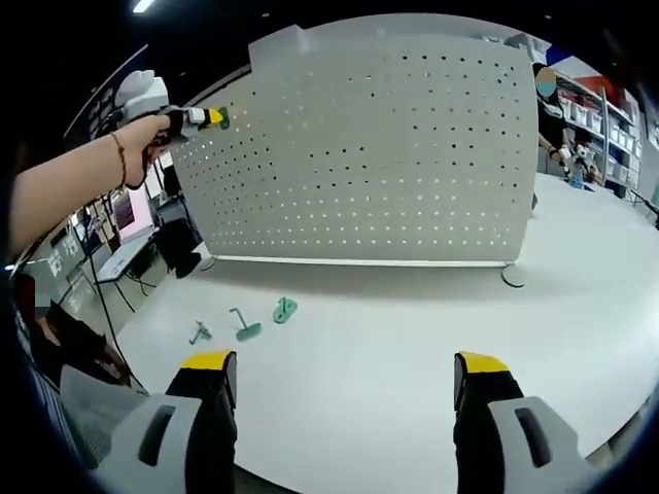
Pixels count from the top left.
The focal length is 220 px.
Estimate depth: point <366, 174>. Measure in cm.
Roughly 30.2 centimeters from the viewpoint.

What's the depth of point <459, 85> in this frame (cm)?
That's 18.8 centimeters.

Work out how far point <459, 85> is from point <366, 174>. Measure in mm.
Straight line: 192 millimeters.

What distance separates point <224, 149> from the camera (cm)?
The camera is 32.9 centimeters from point <224, 149>.

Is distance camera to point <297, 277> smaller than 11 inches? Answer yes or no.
No.

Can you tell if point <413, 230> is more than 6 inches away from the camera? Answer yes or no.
Yes.

